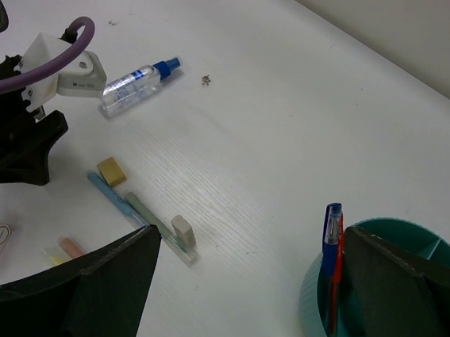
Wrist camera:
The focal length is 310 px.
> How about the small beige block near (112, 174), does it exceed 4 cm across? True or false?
false
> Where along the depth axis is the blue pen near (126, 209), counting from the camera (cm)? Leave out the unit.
36.3
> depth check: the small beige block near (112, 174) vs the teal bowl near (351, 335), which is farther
small beige block
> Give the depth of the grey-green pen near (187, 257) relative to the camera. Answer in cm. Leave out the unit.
35.0
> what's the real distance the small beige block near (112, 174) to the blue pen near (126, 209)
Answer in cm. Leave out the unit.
5.1
